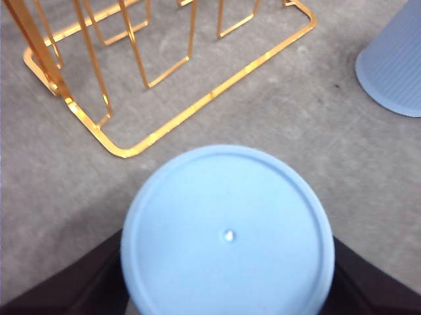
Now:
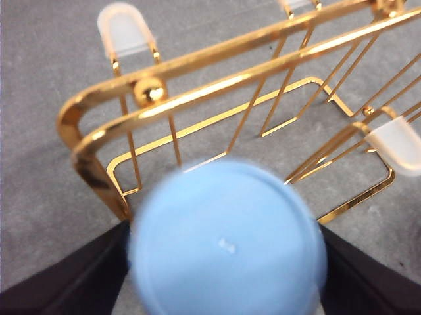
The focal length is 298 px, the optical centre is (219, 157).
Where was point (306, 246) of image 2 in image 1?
moved
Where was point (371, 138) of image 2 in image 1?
out of view
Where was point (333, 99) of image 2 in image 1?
out of view
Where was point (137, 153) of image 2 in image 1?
[54, 40]
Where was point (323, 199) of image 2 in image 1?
[252, 48]
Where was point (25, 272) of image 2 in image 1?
out of view
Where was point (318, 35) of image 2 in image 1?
out of view
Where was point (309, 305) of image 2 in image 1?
moved
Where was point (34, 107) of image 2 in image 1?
out of view
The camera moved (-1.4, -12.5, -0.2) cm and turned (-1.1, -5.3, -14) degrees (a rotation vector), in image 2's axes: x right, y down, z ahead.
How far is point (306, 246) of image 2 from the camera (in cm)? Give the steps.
In image 1: it moved, so can't triangulate
Estimated depth: about 9.4 cm
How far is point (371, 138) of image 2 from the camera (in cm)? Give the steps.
In image 1: out of view, so can't triangulate
Estimated depth: about 12.0 cm
